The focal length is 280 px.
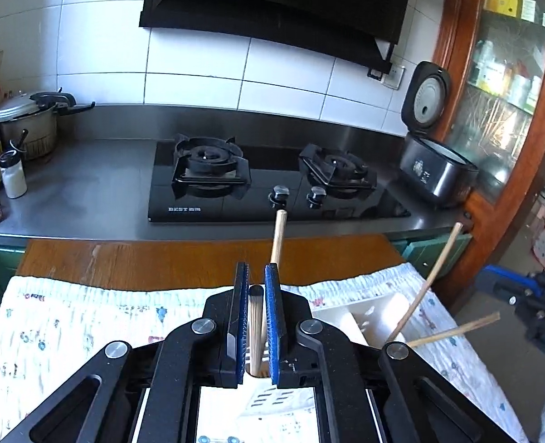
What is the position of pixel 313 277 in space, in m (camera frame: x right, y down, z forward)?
(0.077, 0.103, 0.505)

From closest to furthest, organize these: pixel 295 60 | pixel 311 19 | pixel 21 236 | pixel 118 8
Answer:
pixel 21 236
pixel 118 8
pixel 311 19
pixel 295 60

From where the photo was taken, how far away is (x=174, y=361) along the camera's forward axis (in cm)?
6.2

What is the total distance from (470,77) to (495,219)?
626mm

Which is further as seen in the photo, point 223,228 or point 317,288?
point 223,228

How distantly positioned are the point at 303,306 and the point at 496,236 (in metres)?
1.14

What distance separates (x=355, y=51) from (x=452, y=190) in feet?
2.00

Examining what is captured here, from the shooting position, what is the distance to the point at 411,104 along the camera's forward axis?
0.91m

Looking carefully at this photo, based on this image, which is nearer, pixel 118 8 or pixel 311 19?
pixel 118 8

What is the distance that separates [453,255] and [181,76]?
1192mm

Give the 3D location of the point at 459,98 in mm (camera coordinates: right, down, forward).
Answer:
(845, -523, 951)

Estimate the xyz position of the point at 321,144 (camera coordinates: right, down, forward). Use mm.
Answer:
(200, -305, 1084)

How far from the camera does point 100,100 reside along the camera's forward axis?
74.8 cm

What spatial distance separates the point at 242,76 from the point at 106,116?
48.6cm

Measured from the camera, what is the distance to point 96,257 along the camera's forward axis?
415 mm

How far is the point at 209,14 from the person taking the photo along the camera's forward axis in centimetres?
65.0

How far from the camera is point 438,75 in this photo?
865mm

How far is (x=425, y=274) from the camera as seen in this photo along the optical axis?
905 millimetres

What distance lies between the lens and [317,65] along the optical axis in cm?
90.6

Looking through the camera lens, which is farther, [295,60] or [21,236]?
[295,60]

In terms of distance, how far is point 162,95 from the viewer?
0.82 metres

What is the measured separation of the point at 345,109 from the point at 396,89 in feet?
0.93

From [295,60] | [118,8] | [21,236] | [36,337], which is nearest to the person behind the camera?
[36,337]
